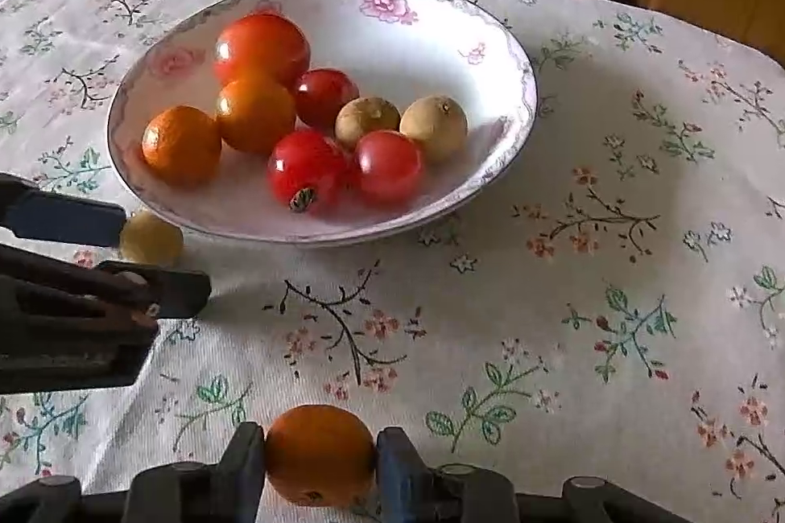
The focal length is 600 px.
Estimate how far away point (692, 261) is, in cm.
20.3
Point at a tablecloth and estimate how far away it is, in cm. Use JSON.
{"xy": [634, 305], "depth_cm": 19.8}
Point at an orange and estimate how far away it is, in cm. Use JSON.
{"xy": [322, 453], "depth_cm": 13.7}
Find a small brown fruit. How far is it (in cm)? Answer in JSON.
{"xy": [150, 239], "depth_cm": 22.5}
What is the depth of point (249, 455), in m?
0.12
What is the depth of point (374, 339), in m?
0.21
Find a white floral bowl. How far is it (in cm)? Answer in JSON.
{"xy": [481, 14], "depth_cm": 25.4}
